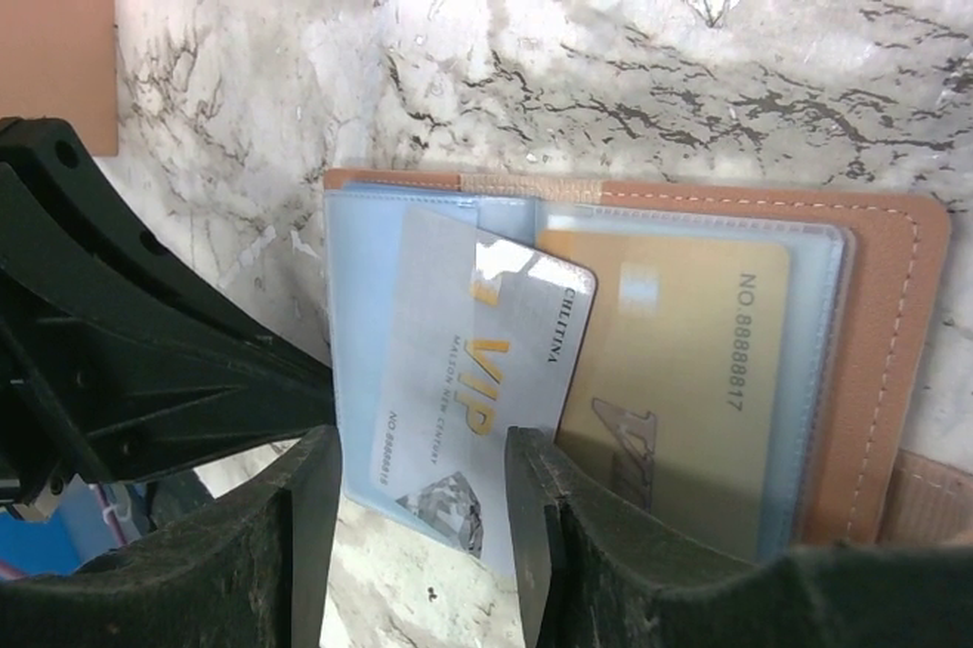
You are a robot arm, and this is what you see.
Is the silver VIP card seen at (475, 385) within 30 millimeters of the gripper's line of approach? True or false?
true

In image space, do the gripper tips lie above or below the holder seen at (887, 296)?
In the image, the gripper tips are below the holder seen at (887, 296).

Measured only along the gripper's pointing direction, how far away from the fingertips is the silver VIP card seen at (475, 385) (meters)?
0.016 meters more.

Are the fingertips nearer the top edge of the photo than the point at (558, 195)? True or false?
False.

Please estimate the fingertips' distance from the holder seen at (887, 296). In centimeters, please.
Approximately 9.4 centimeters.

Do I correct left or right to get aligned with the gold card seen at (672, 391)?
Should be right.

